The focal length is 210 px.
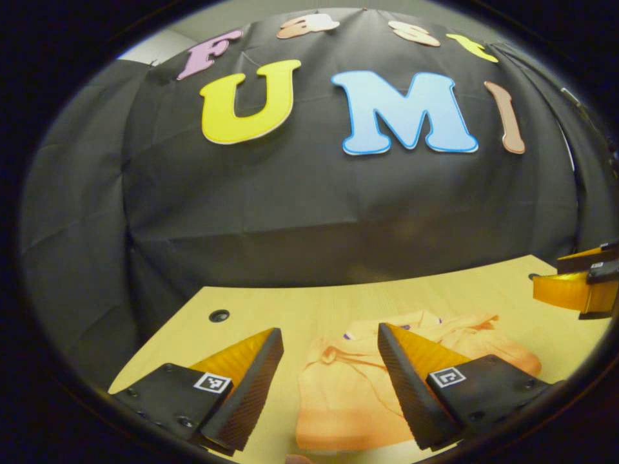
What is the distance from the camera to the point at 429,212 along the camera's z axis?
1.585 feet

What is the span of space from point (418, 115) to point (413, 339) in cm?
61.2

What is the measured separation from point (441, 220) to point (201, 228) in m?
0.73

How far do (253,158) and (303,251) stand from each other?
342 mm

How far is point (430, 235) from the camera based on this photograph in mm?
497

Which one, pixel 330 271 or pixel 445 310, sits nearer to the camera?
pixel 445 310

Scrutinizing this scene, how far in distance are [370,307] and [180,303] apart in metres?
0.80

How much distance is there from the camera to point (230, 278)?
0.64m

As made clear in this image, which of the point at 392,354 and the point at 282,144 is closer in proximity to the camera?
the point at 392,354

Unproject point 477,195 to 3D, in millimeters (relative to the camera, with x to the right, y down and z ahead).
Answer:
(481, -125, 442)

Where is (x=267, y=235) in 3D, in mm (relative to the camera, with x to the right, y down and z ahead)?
(-119, 11, 581)

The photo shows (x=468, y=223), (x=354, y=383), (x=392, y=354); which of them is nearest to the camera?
(x=392, y=354)

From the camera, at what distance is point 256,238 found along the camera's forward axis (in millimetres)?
589

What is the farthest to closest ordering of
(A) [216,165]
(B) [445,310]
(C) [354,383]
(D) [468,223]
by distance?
(A) [216,165], (D) [468,223], (B) [445,310], (C) [354,383]

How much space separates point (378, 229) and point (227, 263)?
48.2cm

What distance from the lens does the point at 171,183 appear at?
61.6cm

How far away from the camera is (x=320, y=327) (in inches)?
15.61

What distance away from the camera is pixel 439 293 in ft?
1.34

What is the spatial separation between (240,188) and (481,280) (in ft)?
2.47

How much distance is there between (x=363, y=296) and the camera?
48.7 cm

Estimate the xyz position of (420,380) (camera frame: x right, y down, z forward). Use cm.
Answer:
(4.7, 7.5, 5.8)

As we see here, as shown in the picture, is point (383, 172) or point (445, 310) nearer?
point (445, 310)

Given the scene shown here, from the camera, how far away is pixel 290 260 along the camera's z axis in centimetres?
58.9
